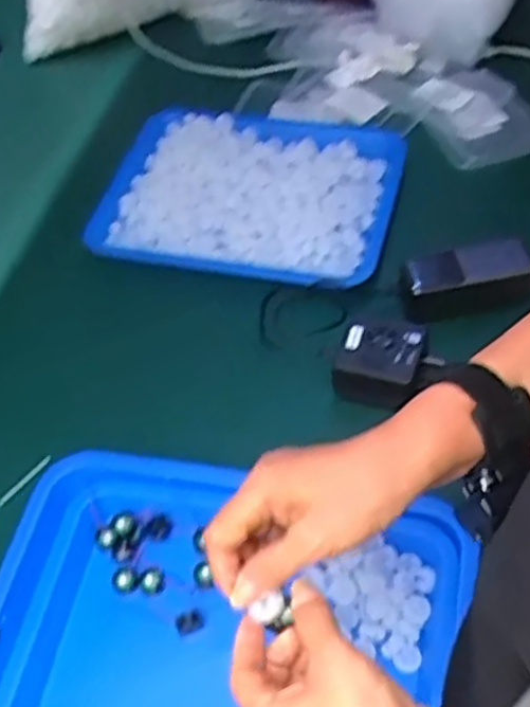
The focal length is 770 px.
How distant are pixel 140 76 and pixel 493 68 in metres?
0.475

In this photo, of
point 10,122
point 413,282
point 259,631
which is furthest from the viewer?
point 10,122

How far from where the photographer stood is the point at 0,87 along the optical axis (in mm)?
1023

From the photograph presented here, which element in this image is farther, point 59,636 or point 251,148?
point 251,148

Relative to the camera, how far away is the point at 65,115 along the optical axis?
105.7 cm

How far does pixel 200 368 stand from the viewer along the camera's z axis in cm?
79.1

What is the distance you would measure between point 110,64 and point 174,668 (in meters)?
0.808

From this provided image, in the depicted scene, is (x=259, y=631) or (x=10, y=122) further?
(x=10, y=122)

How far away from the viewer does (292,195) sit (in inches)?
34.34

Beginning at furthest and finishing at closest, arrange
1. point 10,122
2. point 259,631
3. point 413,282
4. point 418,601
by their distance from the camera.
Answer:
point 10,122, point 413,282, point 418,601, point 259,631

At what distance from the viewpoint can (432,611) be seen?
58.8 centimetres

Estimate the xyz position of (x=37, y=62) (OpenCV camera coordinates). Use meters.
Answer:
(-0.294, -0.373, 1.045)

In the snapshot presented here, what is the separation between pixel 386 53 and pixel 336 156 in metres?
0.188

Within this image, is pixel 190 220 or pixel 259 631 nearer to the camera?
pixel 259 631

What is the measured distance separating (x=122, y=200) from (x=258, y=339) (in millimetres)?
236

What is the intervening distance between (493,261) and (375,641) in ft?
1.294

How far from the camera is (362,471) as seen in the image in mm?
402

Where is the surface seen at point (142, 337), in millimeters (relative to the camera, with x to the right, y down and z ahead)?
(-128, -16, 814)

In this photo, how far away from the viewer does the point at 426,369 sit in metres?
0.741

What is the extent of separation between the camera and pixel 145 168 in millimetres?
930

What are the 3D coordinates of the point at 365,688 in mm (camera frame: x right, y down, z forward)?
(44, 148, 327)

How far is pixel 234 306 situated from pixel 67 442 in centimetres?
22.2

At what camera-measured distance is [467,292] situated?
30.02 inches
